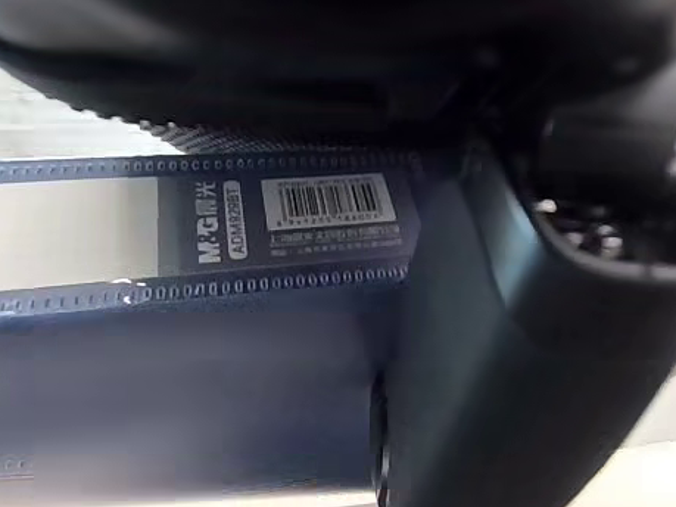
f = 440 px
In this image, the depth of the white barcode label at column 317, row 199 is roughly 8.5 cm.
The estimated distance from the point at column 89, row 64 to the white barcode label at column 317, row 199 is 4.2 cm.
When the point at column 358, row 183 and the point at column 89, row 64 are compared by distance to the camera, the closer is the point at column 89, row 64.
